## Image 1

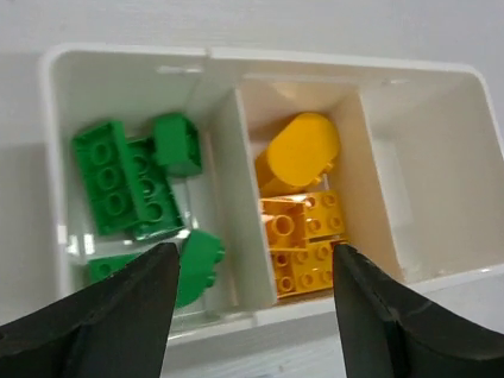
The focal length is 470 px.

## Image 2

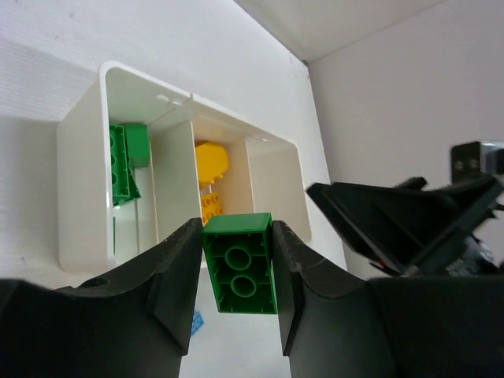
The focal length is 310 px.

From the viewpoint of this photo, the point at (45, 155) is 23.9 cm away.
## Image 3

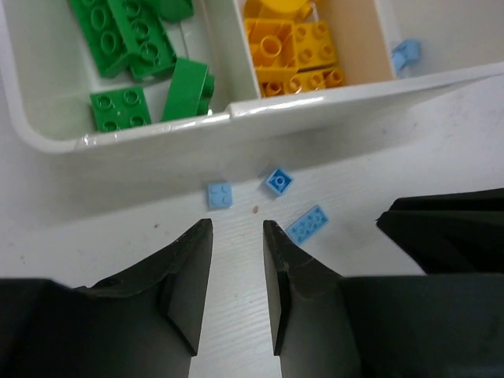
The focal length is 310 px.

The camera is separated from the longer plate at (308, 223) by 23.1 cm.
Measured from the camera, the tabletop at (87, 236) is 19.6 cm away.
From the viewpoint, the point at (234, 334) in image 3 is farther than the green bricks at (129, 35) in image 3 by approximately 3.1 cm.
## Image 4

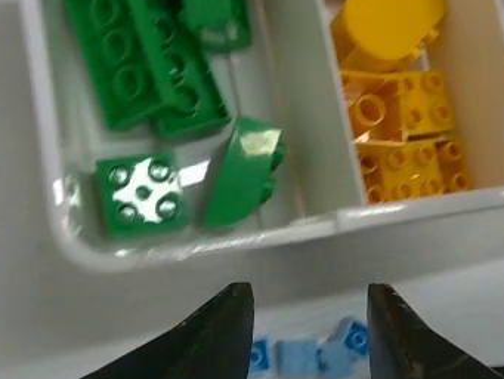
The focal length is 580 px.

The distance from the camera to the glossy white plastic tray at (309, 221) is 18.5 cm.
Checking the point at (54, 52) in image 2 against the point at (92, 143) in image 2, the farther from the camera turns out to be the point at (54, 52) in image 2.
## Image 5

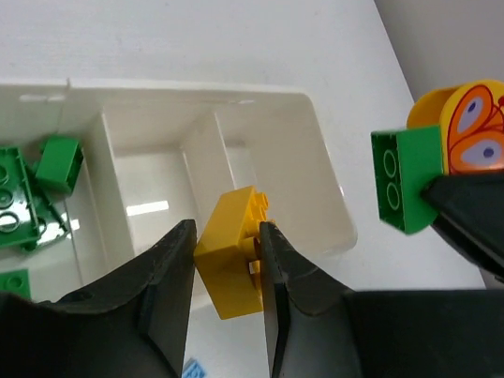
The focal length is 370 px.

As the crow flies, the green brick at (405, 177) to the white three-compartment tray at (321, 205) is 16.3 cm.
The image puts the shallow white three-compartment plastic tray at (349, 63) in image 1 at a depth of 27.4 cm.
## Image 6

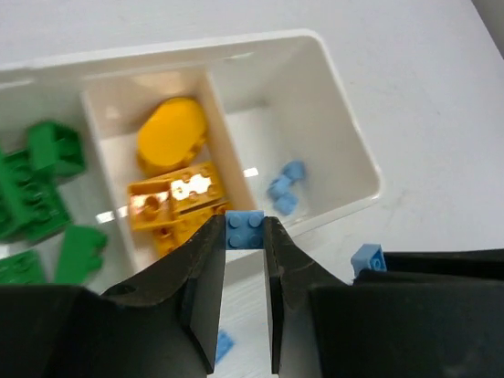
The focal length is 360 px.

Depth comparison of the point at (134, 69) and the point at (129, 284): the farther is the point at (134, 69).
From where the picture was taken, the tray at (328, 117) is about 28.1 cm away.
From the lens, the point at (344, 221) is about 34.5 cm away.
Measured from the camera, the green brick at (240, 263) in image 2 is 14.2 cm away.
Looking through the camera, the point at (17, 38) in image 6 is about 29.3 cm away.
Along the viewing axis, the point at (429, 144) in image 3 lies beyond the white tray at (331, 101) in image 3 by 12.6 cm.
